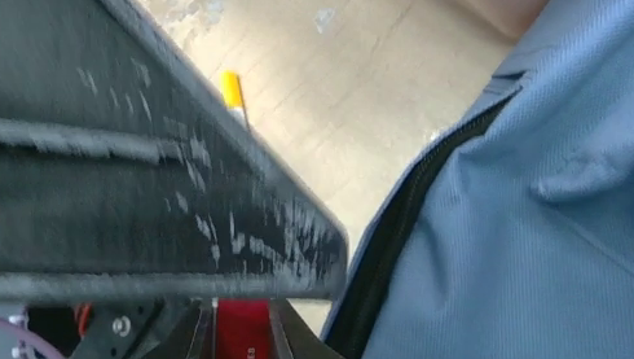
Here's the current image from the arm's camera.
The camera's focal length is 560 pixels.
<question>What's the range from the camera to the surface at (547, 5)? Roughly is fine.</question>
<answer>0.23 m</answer>
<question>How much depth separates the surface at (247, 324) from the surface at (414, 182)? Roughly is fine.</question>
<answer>0.07 m</answer>
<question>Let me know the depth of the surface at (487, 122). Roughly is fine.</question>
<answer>0.19 m</answer>
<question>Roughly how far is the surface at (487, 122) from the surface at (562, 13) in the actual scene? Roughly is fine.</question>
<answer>0.05 m</answer>
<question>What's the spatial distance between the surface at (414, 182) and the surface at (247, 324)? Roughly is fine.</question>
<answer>0.09 m</answer>
